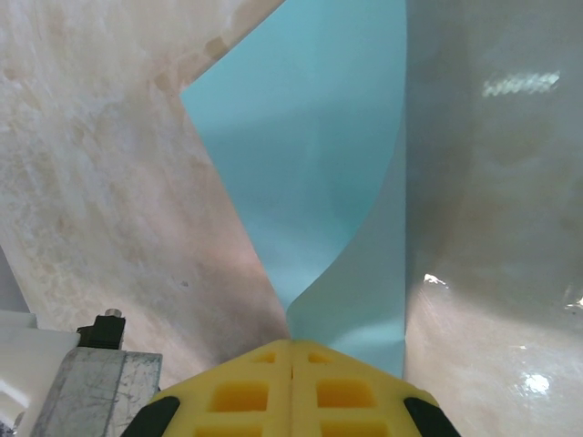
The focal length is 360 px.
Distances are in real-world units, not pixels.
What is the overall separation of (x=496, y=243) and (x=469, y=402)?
0.176 feet

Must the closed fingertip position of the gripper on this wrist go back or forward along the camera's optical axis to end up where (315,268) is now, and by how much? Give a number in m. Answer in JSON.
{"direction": "forward", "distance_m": 0.032}

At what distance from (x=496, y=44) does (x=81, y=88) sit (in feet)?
0.637

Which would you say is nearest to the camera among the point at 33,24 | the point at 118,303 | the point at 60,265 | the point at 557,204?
the point at 557,204

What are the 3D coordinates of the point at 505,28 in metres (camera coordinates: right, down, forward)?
(0.043, -0.039, 0.072)

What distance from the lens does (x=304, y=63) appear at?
0.326 feet

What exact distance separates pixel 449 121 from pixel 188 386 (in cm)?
8.1

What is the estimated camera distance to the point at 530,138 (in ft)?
0.248

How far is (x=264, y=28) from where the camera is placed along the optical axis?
10.5 cm

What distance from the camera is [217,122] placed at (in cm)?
13.1

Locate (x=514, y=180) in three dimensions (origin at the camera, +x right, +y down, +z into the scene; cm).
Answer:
(5.0, -0.9, 8.0)

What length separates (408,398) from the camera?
0.063m

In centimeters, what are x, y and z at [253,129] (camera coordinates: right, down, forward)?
(-1.3, -3.1, 12.0)

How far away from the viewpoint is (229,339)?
18.3 cm

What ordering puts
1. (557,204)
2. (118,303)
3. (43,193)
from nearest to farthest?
(557,204) → (118,303) → (43,193)

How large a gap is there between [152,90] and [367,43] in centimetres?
10.0

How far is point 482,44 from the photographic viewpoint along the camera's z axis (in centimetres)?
7.5

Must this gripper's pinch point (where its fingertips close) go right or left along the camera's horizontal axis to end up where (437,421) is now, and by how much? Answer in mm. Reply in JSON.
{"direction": "right", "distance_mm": 22}

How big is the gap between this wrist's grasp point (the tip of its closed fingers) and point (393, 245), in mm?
42

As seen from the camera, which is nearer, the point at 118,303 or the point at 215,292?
the point at 215,292

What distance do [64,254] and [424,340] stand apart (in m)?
0.310

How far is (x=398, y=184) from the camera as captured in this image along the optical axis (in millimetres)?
97

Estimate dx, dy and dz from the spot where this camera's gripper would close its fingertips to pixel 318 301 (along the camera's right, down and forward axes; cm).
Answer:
(0.8, -0.8, 3.0)

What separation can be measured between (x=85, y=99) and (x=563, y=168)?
209mm

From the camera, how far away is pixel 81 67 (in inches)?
7.09

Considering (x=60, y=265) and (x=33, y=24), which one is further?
(x=60, y=265)

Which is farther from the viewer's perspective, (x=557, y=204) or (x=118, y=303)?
(x=118, y=303)
